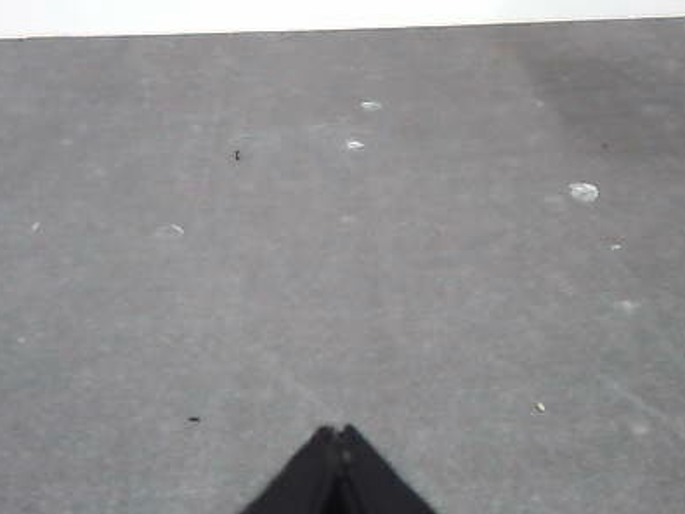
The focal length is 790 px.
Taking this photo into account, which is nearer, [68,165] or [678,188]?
[678,188]

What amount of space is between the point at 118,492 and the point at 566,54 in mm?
528

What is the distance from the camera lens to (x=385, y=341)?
0.34 m

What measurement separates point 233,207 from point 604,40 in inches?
15.99

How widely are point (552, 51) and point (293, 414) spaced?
1.555ft

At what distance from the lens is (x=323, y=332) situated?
0.34 m

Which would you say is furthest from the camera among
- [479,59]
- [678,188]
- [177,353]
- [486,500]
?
[479,59]

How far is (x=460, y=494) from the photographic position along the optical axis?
0.27m

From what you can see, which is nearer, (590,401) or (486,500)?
(486,500)

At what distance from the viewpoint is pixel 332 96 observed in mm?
589

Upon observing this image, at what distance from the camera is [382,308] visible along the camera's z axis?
35.9cm

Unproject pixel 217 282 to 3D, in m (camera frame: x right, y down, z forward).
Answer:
(-0.060, 0.012, 0.379)

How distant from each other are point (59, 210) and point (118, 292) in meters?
0.10

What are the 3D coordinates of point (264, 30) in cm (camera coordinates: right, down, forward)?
(-7.2, -20.7, 73.3)

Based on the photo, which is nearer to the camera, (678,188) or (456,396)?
(456,396)

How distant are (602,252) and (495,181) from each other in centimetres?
9.1

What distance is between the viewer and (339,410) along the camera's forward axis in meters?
0.30

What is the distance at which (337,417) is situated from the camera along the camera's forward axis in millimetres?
299

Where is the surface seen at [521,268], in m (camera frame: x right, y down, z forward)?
(0.087, 0.006, 0.386)

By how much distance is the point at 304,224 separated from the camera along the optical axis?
1.393ft

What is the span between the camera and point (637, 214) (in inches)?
16.84

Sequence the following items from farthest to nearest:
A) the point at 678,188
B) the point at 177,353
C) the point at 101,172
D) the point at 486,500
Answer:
the point at 101,172
the point at 678,188
the point at 177,353
the point at 486,500

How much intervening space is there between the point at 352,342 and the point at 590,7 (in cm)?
53.5
